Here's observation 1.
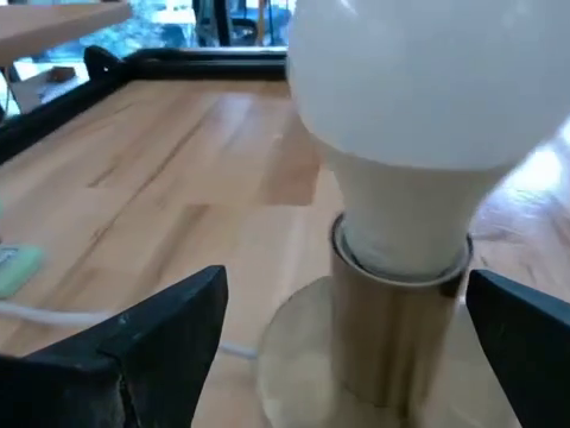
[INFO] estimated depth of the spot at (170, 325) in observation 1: 7.4 cm
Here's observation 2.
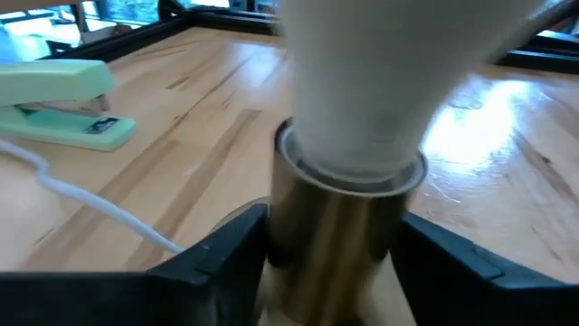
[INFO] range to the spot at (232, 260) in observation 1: 23.8 cm
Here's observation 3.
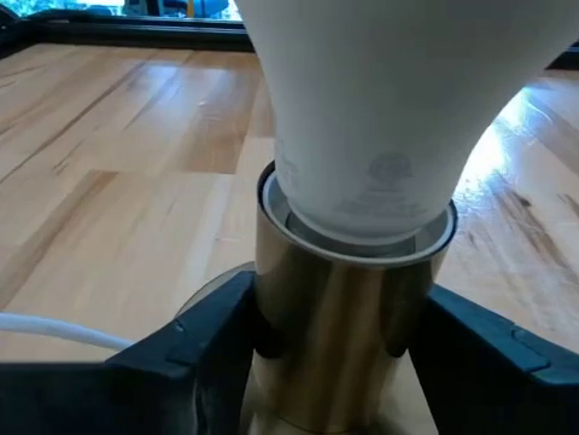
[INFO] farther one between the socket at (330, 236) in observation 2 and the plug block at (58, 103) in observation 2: The plug block
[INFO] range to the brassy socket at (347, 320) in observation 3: 7.8 cm
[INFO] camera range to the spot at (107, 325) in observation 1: 7.2 cm
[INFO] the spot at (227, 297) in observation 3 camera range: 8.6 cm
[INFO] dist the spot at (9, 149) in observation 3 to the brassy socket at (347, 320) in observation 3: 26.2 cm
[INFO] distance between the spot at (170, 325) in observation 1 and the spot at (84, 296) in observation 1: 17.1 cm
